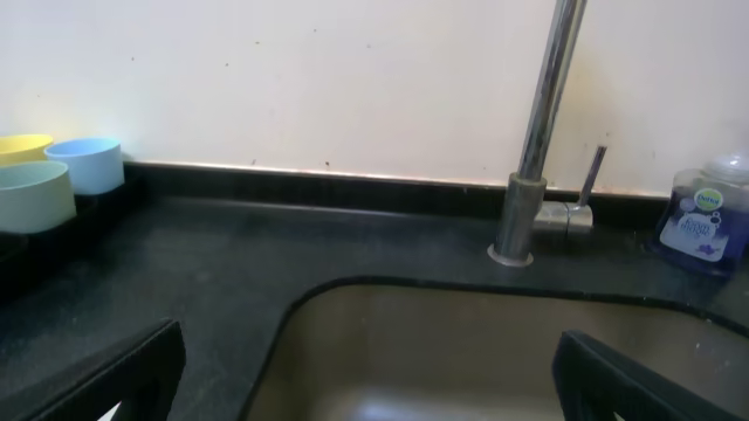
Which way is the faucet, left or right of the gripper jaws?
Hmm, right.
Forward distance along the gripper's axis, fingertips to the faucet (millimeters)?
It's 280 millimetres.
